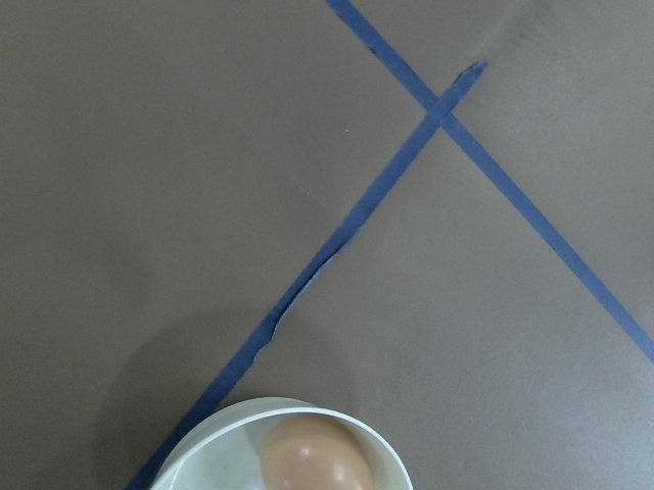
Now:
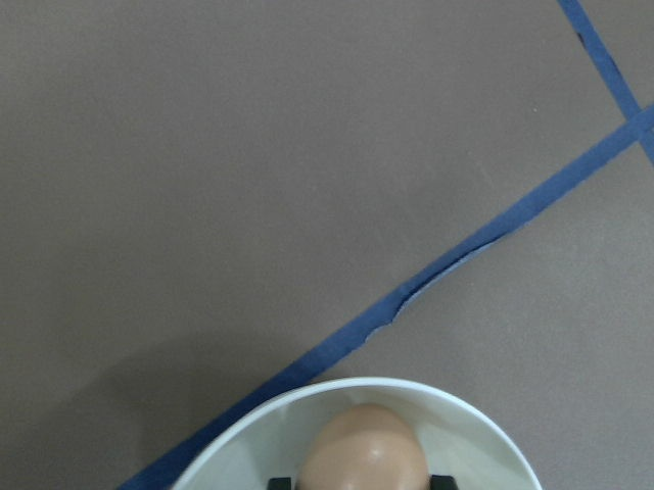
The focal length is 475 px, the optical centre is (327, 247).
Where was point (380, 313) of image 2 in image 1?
[260, 337]
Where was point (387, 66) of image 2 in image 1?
[209, 134]
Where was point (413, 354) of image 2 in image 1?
[294, 358]
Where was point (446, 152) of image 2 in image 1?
[279, 192]
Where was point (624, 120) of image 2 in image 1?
[426, 113]
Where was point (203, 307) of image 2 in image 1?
[116, 381]
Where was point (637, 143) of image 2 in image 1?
[440, 128]
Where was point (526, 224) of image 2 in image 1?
[361, 228]
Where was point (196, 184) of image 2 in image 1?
[75, 289]
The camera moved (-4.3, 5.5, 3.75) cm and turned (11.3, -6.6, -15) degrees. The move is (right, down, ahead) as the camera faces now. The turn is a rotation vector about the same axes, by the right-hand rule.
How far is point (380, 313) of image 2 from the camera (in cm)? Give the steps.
Match in image 1: (260, 337)
Lens distortion: small
Without the rotation = (260, 337) rotated by (-11.3, 6.6, 15) degrees = (278, 422)
Parallax in y = 422 − 313 = 109 px
Pixels from centre = 422 − 247 = 175 px
Depth = (focal length × move down − pixels from centre × move ahead) / parallax = (475 × 5.5 − 175 × 3.75) / 109 = (2612.5 − 656.25) / 109 = 1956.25 / 109 = 17.9 cm
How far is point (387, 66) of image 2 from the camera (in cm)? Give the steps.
Match in image 1: (209, 134)
Lens distortion: small
Without the rotation = (209, 134) rotated by (-11.3, 6.6, 15) degrees = (288, 212)
Parallax in y = 212 − 66 = 146 px
Pixels from centre = 212 − 247 = -35 px
Depth = (focal length × move down − pixels from centre × move ahead) / parallax = (475 × 5.5 − (-35) × 3.75) / 146 = (2612.5 − (-131.25)) / 146 = 2743.75 / 146 = 18.8 cm
